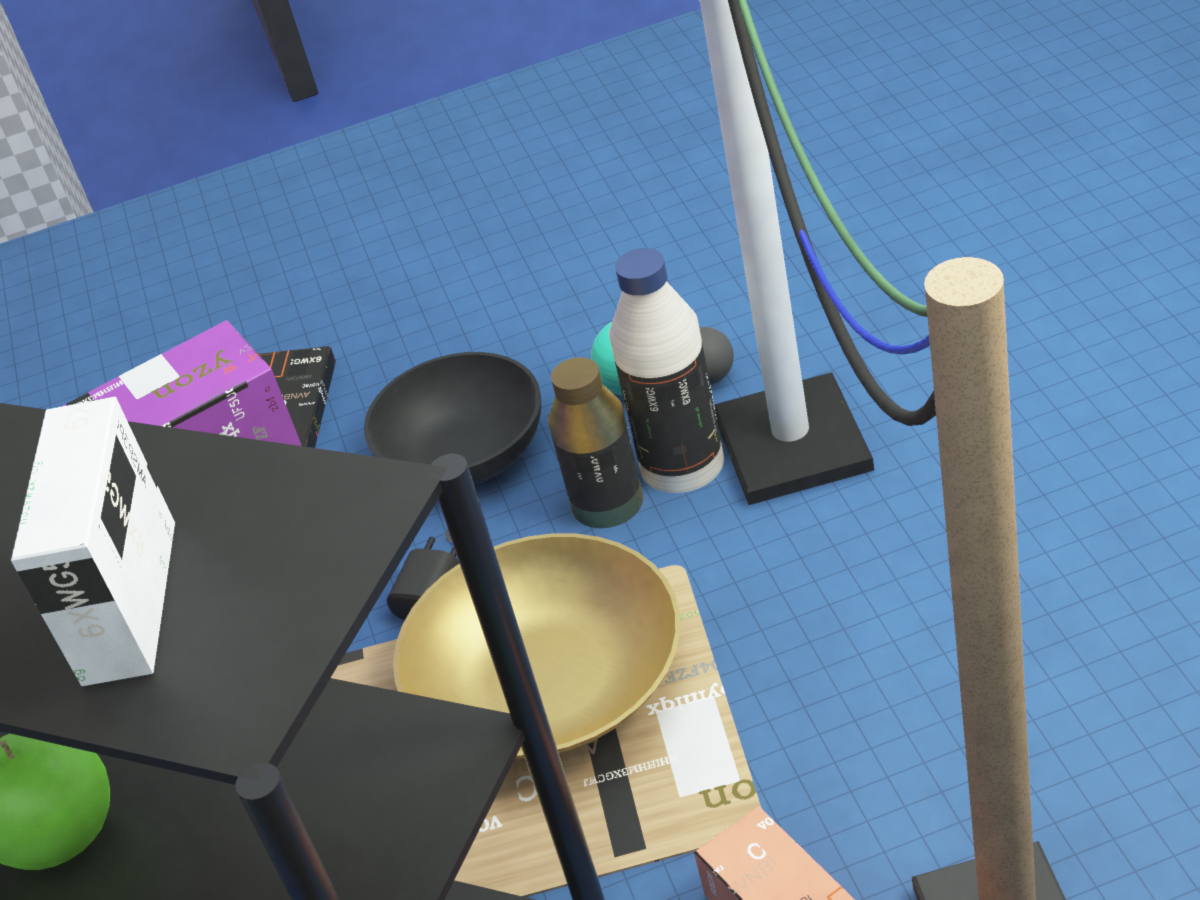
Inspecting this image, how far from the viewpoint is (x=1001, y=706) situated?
2.623 ft

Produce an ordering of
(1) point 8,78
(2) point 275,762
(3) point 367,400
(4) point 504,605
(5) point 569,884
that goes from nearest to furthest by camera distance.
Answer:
1. (2) point 275,762
2. (4) point 504,605
3. (5) point 569,884
4. (3) point 367,400
5. (1) point 8,78

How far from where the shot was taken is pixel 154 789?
905mm

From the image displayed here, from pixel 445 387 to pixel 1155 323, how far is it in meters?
0.48

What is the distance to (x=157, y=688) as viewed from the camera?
0.72 metres

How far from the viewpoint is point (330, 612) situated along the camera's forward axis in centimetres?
73.7

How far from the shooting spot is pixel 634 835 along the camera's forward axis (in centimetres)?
104.1

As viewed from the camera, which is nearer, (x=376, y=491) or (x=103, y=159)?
(x=376, y=491)

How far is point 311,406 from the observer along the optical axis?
4.419 ft

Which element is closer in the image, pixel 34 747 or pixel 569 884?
pixel 34 747

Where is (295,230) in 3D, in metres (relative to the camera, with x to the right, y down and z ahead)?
(-0.247, -0.178, 1.543)

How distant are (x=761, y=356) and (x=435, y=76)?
2084mm

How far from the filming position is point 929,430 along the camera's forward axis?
123.5 cm

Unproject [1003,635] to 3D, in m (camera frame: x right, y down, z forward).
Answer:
(0.163, 0.075, 0.771)

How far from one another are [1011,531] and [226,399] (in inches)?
19.79

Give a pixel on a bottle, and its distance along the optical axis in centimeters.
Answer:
[663, 377], 116.9 centimeters

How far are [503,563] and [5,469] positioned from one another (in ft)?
1.29

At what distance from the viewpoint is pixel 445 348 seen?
139.2 cm
